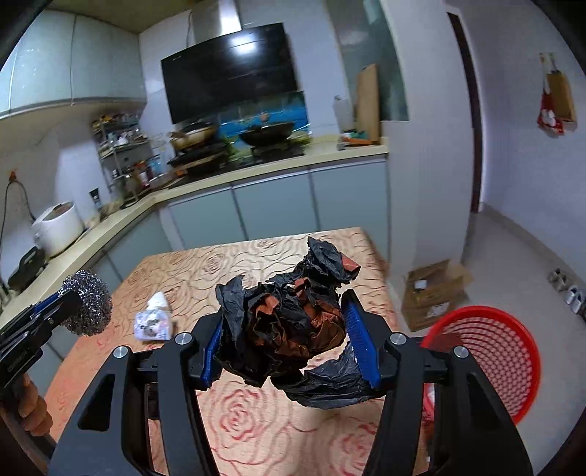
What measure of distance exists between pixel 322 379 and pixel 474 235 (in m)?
1.99

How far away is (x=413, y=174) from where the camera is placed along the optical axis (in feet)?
2.49

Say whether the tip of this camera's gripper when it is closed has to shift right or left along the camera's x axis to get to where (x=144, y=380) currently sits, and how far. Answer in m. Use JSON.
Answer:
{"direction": "left", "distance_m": 0.054}

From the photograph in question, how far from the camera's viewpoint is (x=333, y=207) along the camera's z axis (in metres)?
1.06

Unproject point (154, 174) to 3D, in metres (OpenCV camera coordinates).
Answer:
(-0.926, -0.451, 1.282)

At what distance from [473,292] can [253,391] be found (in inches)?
52.92

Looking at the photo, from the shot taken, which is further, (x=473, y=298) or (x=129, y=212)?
(x=473, y=298)

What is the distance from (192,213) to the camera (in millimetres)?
1052

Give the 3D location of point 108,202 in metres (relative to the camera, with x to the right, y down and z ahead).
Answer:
(-1.111, -0.232, 1.020)

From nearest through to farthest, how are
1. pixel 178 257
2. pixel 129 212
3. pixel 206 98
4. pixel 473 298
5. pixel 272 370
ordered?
pixel 272 370
pixel 178 257
pixel 129 212
pixel 473 298
pixel 206 98

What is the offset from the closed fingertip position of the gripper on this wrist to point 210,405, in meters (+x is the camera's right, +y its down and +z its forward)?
(-0.100, 0.166, 0.079)

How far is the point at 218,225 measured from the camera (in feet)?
3.56

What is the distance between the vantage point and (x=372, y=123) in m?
0.91

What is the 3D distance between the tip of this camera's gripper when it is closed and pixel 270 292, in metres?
0.04

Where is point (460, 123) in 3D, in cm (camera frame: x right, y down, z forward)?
(66.4, -46.1, 60.8)

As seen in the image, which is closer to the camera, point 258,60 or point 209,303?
point 209,303

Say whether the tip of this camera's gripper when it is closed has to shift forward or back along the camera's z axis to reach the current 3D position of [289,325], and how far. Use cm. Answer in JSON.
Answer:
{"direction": "back", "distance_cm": 3.9}

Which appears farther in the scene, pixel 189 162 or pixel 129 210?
pixel 189 162

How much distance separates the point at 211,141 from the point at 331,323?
1.30 m

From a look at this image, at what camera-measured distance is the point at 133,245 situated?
817 mm

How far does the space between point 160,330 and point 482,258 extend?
5.878 ft

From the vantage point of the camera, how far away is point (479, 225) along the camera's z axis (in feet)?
4.94

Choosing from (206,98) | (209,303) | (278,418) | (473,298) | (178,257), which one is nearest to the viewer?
(278,418)

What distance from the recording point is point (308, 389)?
0.09 m

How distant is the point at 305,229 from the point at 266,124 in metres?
0.58

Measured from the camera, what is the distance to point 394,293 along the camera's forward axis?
3.859ft

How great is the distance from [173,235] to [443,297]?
1386 millimetres
